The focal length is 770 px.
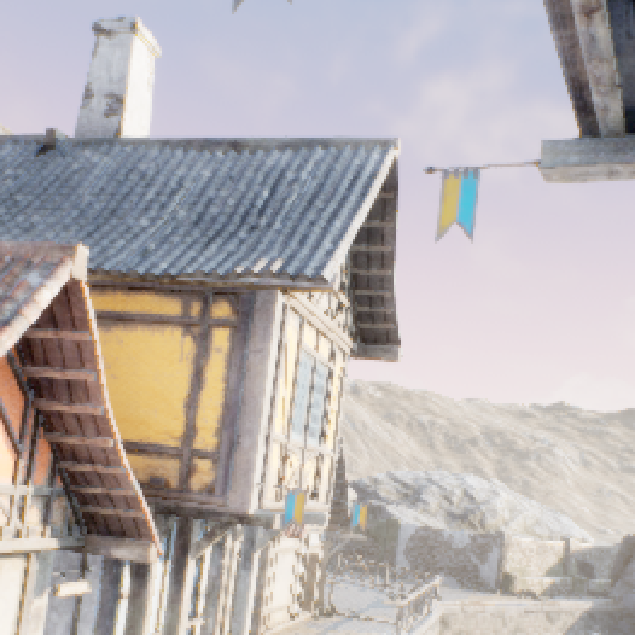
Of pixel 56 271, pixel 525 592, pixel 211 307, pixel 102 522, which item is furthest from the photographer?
pixel 525 592

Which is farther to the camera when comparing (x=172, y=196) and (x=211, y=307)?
(x=172, y=196)

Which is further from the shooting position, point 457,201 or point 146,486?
point 146,486

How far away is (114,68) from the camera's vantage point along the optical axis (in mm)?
15008

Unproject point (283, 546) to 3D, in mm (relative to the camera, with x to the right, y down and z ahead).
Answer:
(-991, 6936, 22287)

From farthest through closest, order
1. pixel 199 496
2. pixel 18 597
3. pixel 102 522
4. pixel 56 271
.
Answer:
pixel 199 496 > pixel 102 522 > pixel 18 597 > pixel 56 271

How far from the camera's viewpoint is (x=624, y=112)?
498cm

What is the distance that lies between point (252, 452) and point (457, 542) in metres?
32.9

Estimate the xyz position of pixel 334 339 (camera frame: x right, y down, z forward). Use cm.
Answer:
(31, 46, 1316)

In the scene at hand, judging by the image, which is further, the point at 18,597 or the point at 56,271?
the point at 18,597

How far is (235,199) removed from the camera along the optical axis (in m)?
12.3

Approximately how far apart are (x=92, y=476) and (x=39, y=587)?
152cm

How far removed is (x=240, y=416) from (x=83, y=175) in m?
5.68

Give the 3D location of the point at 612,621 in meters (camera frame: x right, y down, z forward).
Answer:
(16.10, 16.67, 39.41)

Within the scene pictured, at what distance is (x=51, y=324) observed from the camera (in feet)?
26.2

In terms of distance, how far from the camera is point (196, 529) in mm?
10917

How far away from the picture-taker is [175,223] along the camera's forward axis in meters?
12.0

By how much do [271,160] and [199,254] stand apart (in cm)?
273

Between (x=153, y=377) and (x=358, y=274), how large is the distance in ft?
15.3

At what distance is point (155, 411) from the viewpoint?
10.7m

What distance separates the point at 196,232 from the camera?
1171cm

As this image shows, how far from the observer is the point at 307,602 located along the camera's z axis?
25309mm

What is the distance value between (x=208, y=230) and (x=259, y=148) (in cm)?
244
